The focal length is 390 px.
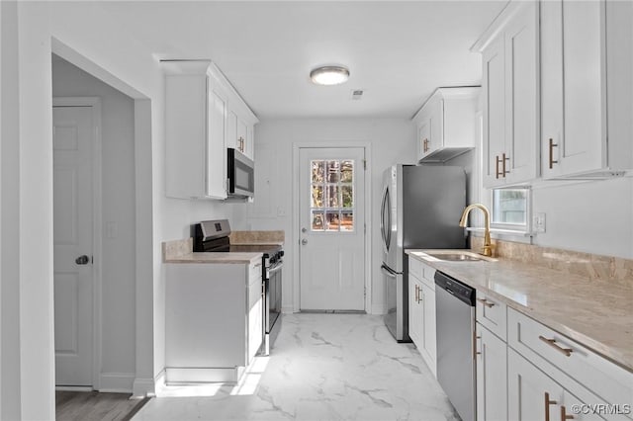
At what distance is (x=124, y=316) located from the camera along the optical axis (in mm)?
2699

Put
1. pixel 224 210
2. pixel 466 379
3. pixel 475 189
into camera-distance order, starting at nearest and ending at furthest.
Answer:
pixel 466 379 < pixel 475 189 < pixel 224 210

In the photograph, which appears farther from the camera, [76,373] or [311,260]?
[311,260]

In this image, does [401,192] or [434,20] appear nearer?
[434,20]

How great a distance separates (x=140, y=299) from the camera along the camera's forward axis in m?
2.65

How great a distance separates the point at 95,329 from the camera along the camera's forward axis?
2709 mm

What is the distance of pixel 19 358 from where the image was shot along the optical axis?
4.91 feet

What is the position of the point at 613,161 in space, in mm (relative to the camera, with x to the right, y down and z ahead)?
(1069, -176, 1405)

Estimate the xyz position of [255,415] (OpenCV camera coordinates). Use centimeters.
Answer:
(-37, 124, 237)

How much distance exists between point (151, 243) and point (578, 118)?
248cm

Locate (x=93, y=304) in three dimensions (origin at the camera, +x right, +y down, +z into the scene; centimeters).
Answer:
(-155, 66, 271)

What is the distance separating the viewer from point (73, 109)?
107 inches

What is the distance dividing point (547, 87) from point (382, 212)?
240cm

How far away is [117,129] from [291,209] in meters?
2.38

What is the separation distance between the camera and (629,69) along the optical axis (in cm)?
136

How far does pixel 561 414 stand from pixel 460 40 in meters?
2.15

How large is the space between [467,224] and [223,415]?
2655 mm

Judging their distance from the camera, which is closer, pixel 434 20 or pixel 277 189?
pixel 434 20

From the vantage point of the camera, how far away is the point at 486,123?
2.44 metres

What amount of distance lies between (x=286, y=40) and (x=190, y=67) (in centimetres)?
80

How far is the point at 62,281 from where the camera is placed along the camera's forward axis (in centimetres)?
273

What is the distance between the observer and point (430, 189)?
362cm

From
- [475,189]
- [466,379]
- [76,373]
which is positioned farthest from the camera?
[475,189]
